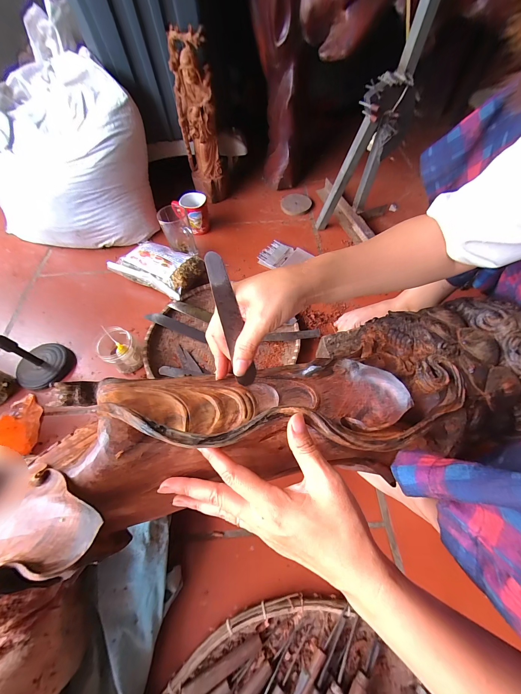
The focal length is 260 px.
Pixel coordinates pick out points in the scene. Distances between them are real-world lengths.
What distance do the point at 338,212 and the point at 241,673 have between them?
99.4 centimetres

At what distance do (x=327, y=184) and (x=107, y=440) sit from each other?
94.8cm

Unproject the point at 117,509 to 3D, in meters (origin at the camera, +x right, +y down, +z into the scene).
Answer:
(-0.122, 0.138, 0.224)

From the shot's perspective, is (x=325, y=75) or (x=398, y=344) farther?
(x=325, y=75)

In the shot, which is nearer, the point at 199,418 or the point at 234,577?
the point at 199,418

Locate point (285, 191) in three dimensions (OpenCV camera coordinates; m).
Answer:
(0.084, -0.530, 0.893)

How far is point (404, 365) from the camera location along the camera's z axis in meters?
0.31

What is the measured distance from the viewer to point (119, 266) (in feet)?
2.25

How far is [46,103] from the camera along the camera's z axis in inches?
27.56

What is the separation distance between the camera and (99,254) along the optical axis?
0.79 meters

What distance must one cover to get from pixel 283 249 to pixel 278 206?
0.22 metres

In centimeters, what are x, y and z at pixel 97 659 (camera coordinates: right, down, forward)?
(-19.6, 37.6, 31.6)

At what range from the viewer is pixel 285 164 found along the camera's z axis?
842 mm

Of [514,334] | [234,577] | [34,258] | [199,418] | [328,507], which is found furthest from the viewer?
[34,258]

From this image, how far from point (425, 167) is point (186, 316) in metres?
0.53

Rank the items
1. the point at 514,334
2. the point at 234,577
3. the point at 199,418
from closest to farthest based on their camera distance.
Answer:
the point at 199,418
the point at 514,334
the point at 234,577

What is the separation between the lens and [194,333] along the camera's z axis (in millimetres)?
615

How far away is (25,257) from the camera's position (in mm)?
809

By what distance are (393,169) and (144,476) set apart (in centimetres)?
108.5

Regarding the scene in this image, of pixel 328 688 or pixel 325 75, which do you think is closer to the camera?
pixel 328 688

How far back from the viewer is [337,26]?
0.60 m

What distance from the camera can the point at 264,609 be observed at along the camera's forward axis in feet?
1.19

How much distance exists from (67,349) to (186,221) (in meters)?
0.43
